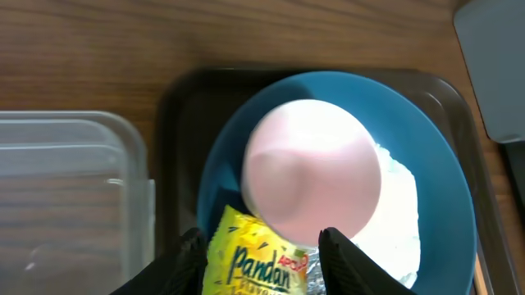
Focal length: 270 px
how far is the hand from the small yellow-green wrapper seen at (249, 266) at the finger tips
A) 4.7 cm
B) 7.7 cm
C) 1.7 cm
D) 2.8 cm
B) 7.7 cm
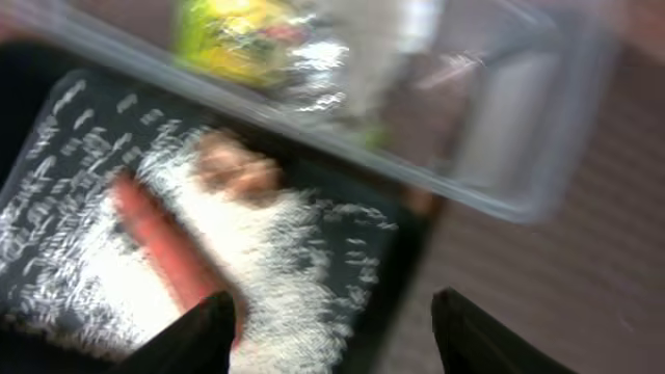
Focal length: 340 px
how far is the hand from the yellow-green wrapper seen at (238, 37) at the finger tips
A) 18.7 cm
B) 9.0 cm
A) 18.7 cm
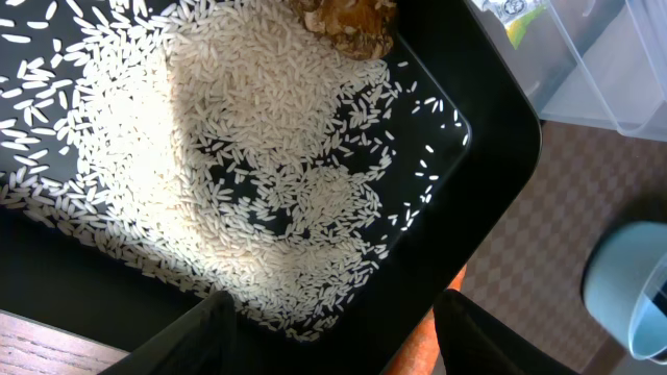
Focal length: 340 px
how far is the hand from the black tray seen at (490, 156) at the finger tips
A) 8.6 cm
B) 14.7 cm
B) 14.7 cm
